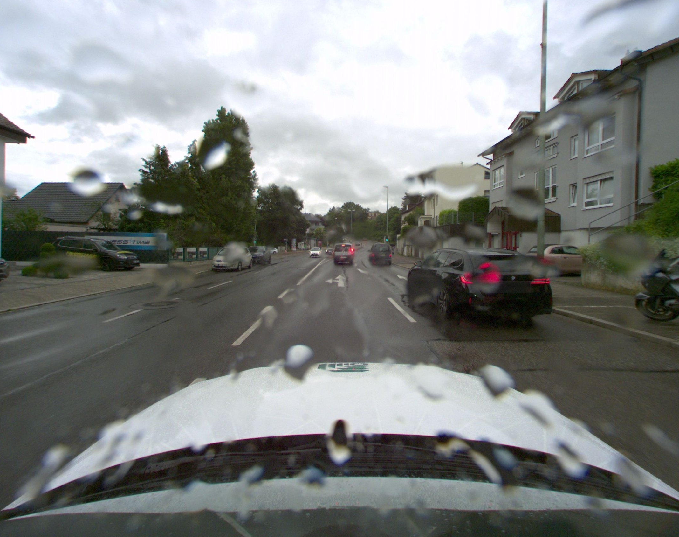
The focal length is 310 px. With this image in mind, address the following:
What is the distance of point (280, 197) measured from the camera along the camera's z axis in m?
75.7

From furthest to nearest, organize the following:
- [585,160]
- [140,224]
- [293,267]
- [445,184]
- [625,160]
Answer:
[445,184], [293,267], [140,224], [585,160], [625,160]

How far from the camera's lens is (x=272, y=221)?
7345cm

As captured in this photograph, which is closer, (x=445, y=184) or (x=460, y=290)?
(x=460, y=290)

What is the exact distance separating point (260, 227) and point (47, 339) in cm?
7111

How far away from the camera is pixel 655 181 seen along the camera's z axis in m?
13.7

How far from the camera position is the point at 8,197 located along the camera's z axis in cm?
1459

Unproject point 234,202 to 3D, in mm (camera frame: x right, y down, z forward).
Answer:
(-10256, -6346, 29508)

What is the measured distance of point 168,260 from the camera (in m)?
18.9

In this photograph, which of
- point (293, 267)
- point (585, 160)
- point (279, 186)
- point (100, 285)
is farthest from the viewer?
point (279, 186)

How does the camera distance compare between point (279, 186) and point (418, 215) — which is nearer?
point (418, 215)

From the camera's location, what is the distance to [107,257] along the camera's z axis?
16128 millimetres

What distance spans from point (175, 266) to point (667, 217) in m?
22.7

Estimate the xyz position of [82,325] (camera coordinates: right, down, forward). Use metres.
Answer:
(-5.15, 1.11, 6.25)

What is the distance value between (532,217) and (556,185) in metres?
2.67

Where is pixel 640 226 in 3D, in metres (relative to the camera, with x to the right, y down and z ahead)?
(9.81, -1.35, 10.04)

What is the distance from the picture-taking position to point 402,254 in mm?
47117

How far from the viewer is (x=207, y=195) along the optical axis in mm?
26568

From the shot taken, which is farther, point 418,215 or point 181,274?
point 418,215

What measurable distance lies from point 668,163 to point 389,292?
13875 millimetres

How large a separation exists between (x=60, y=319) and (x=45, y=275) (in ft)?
30.6

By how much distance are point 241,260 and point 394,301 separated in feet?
45.7

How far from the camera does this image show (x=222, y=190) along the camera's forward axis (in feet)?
97.8
